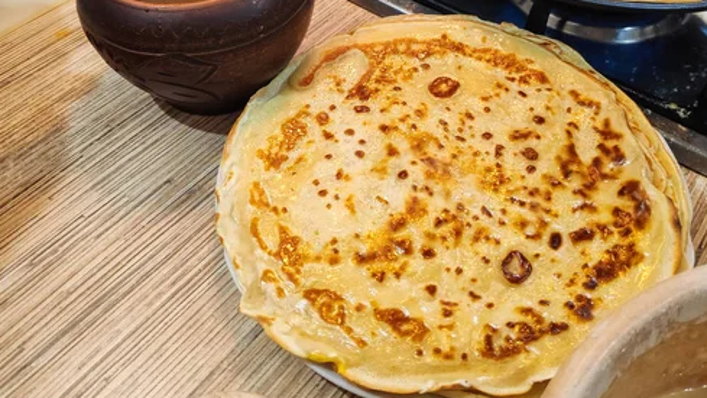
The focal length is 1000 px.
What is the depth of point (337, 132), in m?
0.499
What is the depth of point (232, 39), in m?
0.474
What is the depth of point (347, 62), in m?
0.527
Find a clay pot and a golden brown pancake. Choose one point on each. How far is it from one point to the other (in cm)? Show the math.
Clay pot: at (207, 28), depth ≈ 46.7 cm
Golden brown pancake: at (443, 207), depth ≈ 46.9 cm
Difference across the image ≈ 13.9 cm
Depth difference = 46.9 − 46.7 = 0.2 cm
Distance = √(difference across the image² + depth difference²) = √(13.9² + 0.2²) = 13.9 cm
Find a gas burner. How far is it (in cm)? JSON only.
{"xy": [602, 22], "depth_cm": 59.9}
